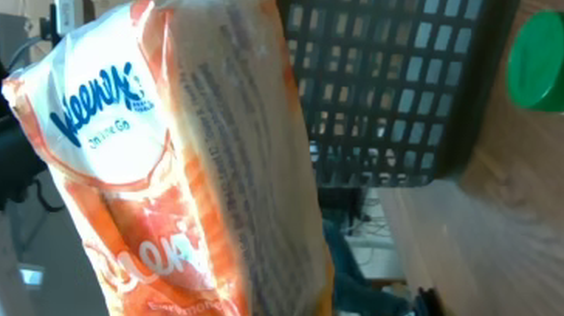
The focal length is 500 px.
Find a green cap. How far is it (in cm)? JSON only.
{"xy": [553, 61], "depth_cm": 31.4}
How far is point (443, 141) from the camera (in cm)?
58.6
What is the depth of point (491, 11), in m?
0.524
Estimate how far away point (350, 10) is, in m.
0.504
